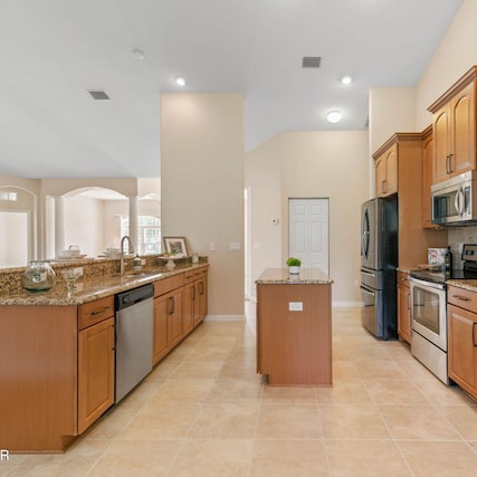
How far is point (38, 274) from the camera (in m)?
2.092
